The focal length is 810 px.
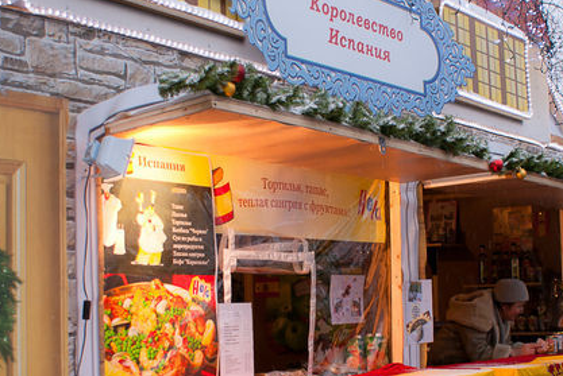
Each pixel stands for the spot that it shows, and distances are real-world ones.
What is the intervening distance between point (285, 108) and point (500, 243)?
219 inches

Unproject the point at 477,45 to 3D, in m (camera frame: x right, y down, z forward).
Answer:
(1.69, -1.23, 7.07)

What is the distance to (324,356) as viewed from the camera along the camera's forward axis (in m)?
5.26

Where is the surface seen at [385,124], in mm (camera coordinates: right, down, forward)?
(558, -336, 4372)

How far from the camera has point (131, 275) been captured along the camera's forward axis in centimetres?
407

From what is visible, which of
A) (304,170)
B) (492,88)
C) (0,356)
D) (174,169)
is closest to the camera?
(0,356)

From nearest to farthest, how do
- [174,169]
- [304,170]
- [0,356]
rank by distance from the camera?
1. [0,356]
2. [174,169]
3. [304,170]

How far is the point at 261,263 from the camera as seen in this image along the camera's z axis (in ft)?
15.9

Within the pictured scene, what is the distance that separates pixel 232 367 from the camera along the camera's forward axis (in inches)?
176

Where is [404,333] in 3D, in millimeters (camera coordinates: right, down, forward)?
(895, 1060, 5815)

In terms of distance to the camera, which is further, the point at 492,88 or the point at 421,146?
the point at 492,88

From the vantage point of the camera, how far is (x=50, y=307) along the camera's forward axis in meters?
3.82

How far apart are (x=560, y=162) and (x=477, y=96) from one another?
3.95ft

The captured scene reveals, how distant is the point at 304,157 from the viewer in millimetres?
4763

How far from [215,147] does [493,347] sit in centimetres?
354

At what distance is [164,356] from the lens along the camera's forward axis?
13.7 ft

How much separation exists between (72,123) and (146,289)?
0.89m

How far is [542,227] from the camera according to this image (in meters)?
8.32

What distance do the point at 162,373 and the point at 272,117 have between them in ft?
4.81

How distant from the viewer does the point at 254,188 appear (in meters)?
4.76

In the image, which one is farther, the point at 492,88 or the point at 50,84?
the point at 492,88

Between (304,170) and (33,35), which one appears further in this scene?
(304,170)

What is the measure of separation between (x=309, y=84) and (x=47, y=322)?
2211mm
